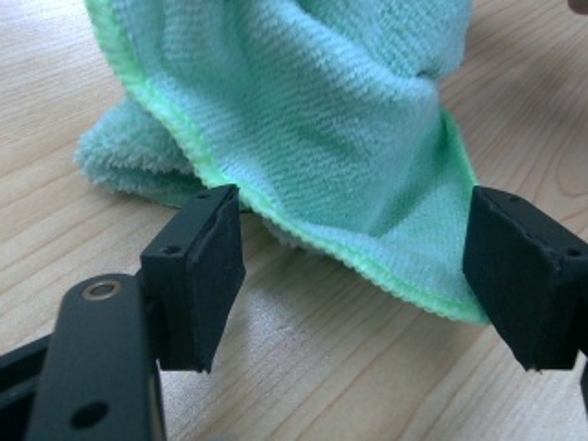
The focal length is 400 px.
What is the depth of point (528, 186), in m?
0.16
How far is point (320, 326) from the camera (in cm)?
12.1
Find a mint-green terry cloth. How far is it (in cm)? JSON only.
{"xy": [282, 103], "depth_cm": 10.8}
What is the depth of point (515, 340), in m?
0.09
